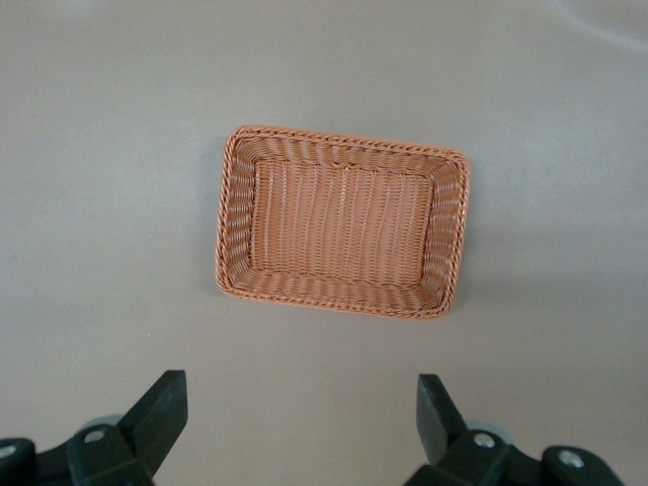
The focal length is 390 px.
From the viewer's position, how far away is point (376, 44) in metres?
0.581

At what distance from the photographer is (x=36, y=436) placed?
64.5 cm

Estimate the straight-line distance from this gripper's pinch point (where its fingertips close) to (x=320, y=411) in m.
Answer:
0.513

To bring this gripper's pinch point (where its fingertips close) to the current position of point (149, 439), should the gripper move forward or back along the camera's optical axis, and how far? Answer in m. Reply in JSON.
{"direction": "back", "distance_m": 0.044}

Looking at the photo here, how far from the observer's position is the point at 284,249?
61.5cm

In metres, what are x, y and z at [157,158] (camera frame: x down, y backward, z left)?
(-0.137, -0.601, 0.261)

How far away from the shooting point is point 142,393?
63.6cm

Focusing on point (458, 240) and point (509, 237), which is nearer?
point (458, 240)

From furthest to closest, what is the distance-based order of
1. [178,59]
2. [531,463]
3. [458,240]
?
[178,59] → [458,240] → [531,463]

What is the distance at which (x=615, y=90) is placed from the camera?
0.584 m

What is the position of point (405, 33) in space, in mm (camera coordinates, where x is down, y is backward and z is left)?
(-317, -579, -116)

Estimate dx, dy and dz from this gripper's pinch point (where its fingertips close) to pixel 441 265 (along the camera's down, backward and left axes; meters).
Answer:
(-0.036, -0.402, -0.176)

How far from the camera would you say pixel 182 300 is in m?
0.622

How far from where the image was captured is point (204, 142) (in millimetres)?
598

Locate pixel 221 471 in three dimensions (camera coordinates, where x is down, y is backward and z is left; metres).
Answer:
(0.372, -0.647, 0.176)

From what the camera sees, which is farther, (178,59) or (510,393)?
(510,393)

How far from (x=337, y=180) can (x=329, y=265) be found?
13.2cm

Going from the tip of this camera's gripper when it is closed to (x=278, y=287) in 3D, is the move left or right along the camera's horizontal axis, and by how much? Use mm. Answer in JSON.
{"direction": "left", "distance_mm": 62}

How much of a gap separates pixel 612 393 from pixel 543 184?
356 millimetres

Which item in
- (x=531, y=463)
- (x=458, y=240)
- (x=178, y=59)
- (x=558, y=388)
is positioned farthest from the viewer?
(x=558, y=388)

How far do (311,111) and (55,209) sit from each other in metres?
0.428

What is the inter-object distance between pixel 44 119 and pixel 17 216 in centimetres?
15.6

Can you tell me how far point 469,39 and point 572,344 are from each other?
499 mm

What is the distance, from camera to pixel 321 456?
641mm

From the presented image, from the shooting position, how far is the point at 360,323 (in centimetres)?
62.2

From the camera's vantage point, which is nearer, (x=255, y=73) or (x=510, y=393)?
(x=255, y=73)

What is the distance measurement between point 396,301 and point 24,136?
0.622 meters
